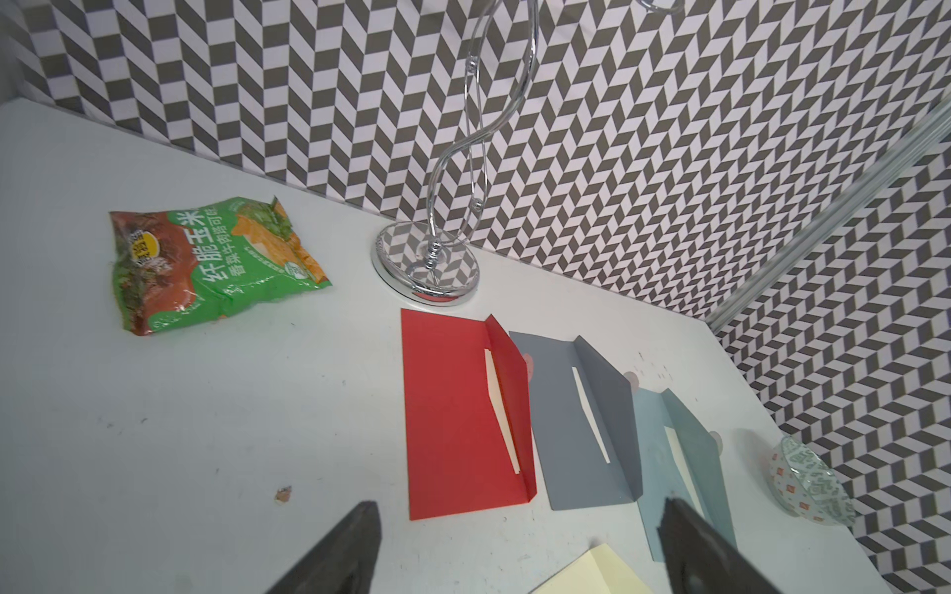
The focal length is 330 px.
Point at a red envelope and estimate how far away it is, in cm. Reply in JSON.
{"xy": [463, 477], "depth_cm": 31.4}
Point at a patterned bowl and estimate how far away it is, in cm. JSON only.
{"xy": [804, 498], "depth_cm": 44.8}
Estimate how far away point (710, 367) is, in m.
0.690
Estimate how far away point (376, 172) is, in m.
0.489
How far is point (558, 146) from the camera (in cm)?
51.4
